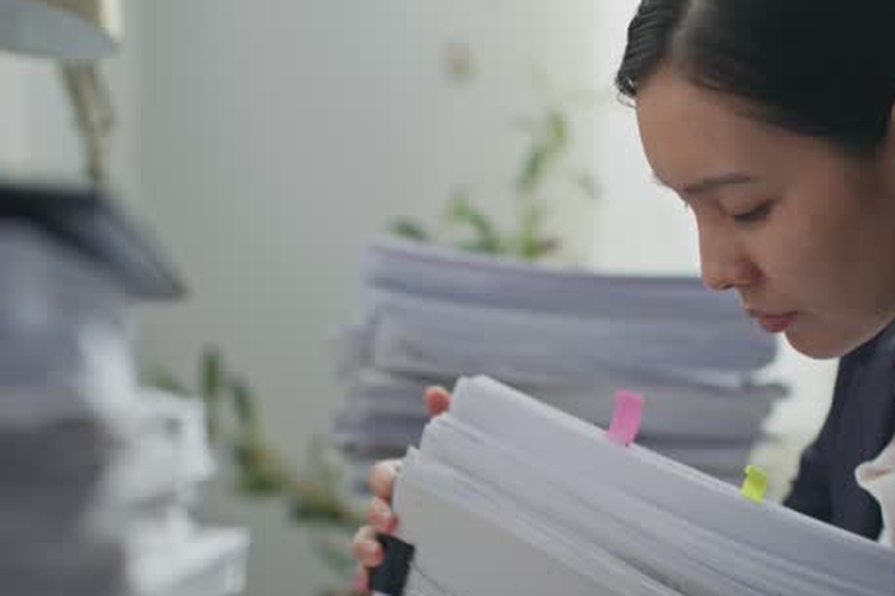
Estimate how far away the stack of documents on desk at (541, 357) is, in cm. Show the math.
Edge pixels: (341, 376), (785, 387)
Physical span ≈ 39.7 cm
Span in the image = sqrt((785 - 341)^2 + (387 - 376)^2) = 444 px
Focal length ≈ 1400 px
Distance from the camera = focal length * physical span / span in the image = 1400 * 39.7 / 444 = 125.2 cm
